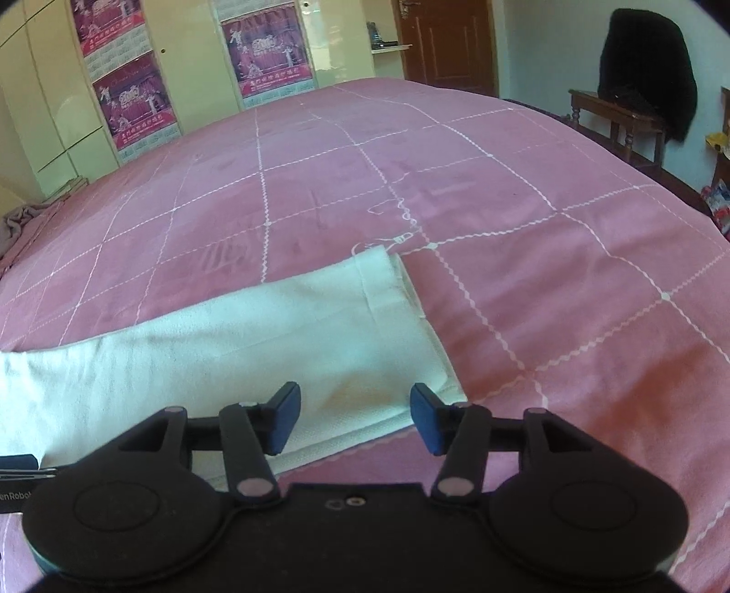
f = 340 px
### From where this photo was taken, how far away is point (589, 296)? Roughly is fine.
205 millimetres

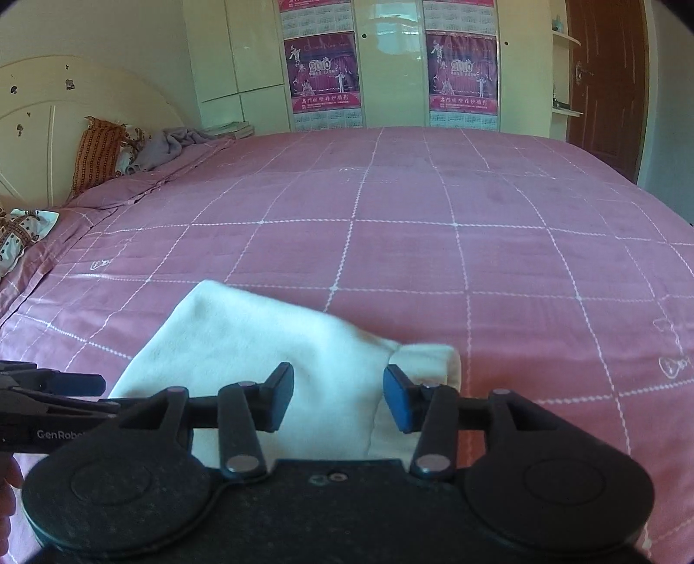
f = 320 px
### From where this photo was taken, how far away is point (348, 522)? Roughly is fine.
43 millimetres

